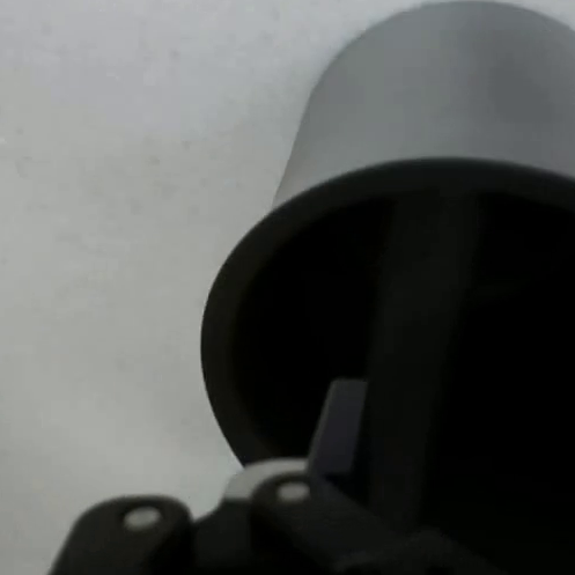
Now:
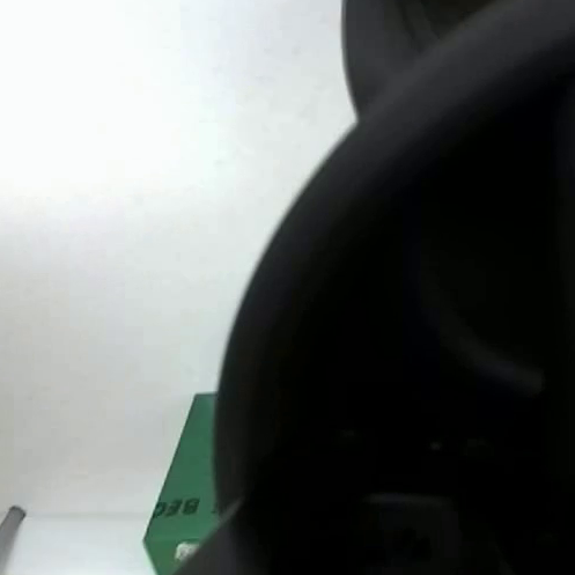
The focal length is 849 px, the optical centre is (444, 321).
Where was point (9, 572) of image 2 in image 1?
out of view
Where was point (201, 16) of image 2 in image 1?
[208, 215]
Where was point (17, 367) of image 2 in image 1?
out of view
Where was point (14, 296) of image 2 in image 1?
out of view
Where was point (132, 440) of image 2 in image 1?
hidden
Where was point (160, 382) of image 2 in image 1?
hidden
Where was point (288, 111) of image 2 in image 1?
hidden
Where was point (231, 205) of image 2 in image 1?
hidden
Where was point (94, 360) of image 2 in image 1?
[54, 493]
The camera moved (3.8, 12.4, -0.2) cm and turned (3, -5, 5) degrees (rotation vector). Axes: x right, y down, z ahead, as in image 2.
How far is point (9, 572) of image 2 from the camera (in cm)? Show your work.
In image 1: out of view, so can't triangulate
Depth: about 57.6 cm
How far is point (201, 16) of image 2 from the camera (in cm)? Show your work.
In image 1: (208, 215)
Lens distortion: small
With the camera's turn undone = (208, 215) rotated by (-3, 5, -5) degrees = (281, 279)
Parallax in y = 279 - 16 = 263 px
Pixels from centre = 279 - 321 = -42 px
Depth = (focal length * move down - pixels from centre * move ahead) / parallax = (849 * 12.4 - (-42) * (-0.2)) / 263 = (10527.6 - 8.4) / 263 = 10519.2 / 263 = 40.0 cm
